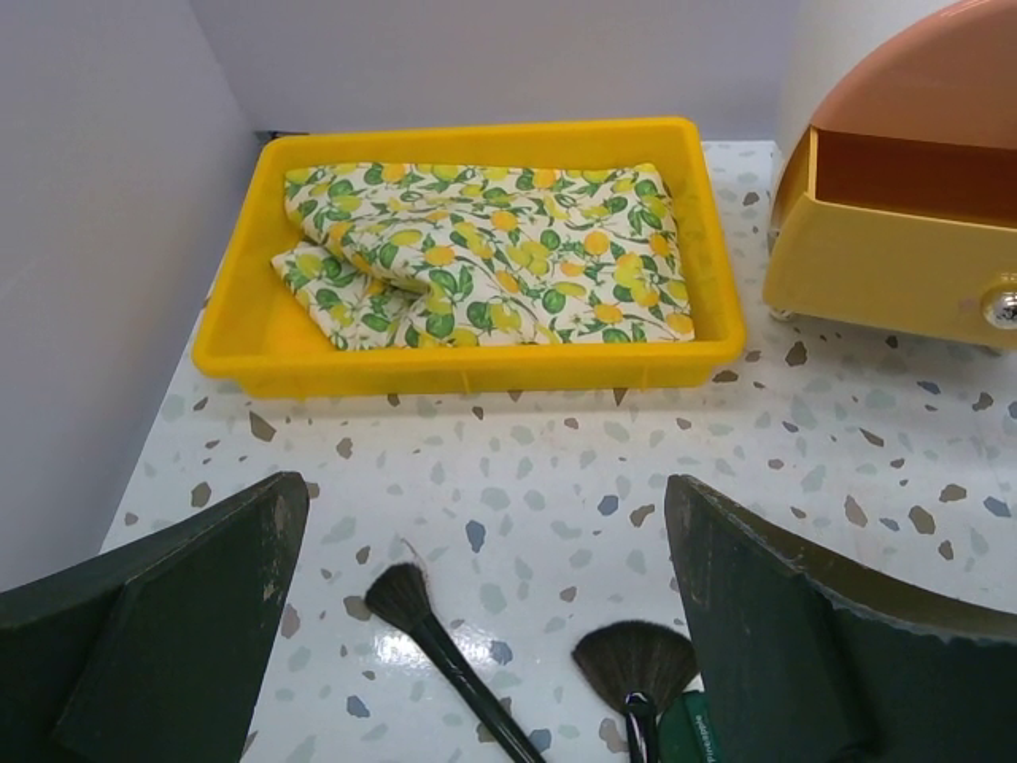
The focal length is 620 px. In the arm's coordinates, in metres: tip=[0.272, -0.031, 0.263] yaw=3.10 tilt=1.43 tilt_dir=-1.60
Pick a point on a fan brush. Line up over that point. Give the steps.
Fan brush: at (634, 666)
Where the gripper would land: (536, 670)
Offset right in the picture ≈ 0.055 m
Offset up in the picture ≈ -0.001 m
Picture right, in the arm's axes = (cos(yaw), sin(yaw)) = (cos(3.10), sin(3.10)) = (-0.999, 0.042)
Picture up, in the arm's axes = (-sin(yaw), cos(yaw)) = (-0.042, -0.999)
Move = offset right * picture right + offset up * picture up = 0.055 * (-0.999, 0.042) + (-0.001) * (-0.042, -0.999) = (-0.055, 0.003) m
Goal = tip + move = (0.272, -0.031) + (-0.055, 0.003) = (0.217, -0.028) m
Distance to move = sqrt((-0.055)^2 + 0.003^2) = 0.055 m
Lined up already (within 0.02 m)? 0.055 >= 0.02, so no
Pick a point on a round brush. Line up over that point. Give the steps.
Round brush: at (437, 644)
Where the gripper would land: (536, 670)
Offset right in the picture ≈ -0.057 m
Offset up in the picture ≈ 0.014 m
Picture right, in the arm's axes = (cos(yaw), sin(yaw)) = (cos(3.10), sin(3.10)) = (-0.999, 0.042)
Picture up, in the arm's axes = (-sin(yaw), cos(yaw)) = (-0.042, -0.999)
Move = offset right * picture right + offset up * picture up = -0.057 * (-0.999, 0.042) + 0.014 * (-0.042, -0.999) = (0.056, -0.016) m
Goal = tip + move = (0.272, -0.031) + (0.056, -0.016) = (0.328, -0.047) m
Distance to move = sqrt(0.056^2 + (-0.016)^2) = 0.058 m
Lined up already (within 0.02 m)? 0.058 >= 0.02, so no
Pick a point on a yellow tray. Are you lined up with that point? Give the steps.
Yellow tray: at (477, 363)
Where the gripper would land: (536, 670)
Offset right in the picture ≈ -0.031 m
Offset up in the picture ≈ 0.176 m
Picture right, in the arm's axes = (cos(yaw), sin(yaw)) = (cos(3.10), sin(3.10)) = (-0.999, 0.042)
Picture up, in the arm's axes = (-sin(yaw), cos(yaw)) = (-0.042, -0.999)
Move = offset right * picture right + offset up * picture up = -0.031 * (-0.999, 0.042) + 0.176 * (-0.042, -0.999) = (0.024, -0.177) m
Goal = tip + move = (0.272, -0.031) + (0.024, -0.177) = (0.296, -0.208) m
Distance to move = sqrt(0.024^2 + (-0.177)^2) = 0.179 m
Lined up (within 0.02 m)? 0.179 >= 0.02, so no
